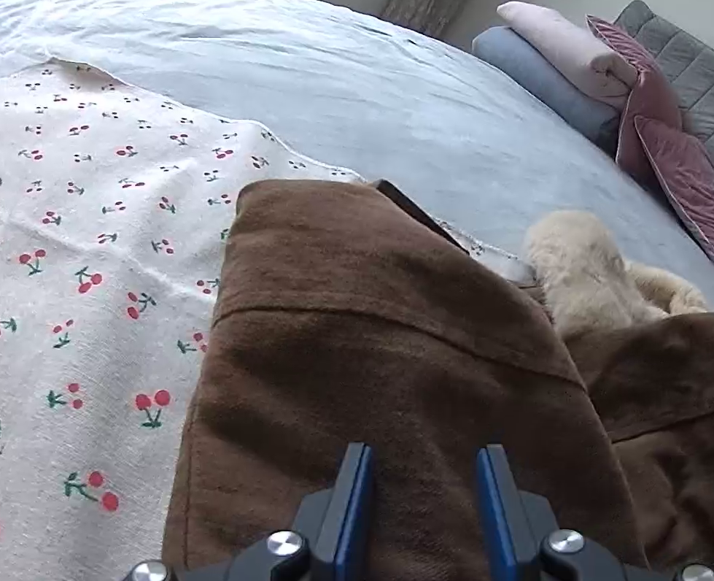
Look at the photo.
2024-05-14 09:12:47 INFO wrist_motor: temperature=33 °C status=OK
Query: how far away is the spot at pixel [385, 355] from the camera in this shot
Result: around 11.6cm
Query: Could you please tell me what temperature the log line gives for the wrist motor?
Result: The log line gives a wrist motor temperature of 33 °C.
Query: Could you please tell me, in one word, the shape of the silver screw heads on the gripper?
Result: Round
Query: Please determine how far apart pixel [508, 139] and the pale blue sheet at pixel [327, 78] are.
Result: around 31.7cm
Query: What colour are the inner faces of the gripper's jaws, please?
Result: The inner faces of the gripper's jaws are blue.
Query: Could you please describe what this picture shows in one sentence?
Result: A gripper is held over a brown garment lying on a bed with a cherry-print cloth, a pale blue sheet, a fluffy cream-coloured item and some pillows and folded bedding in the background.
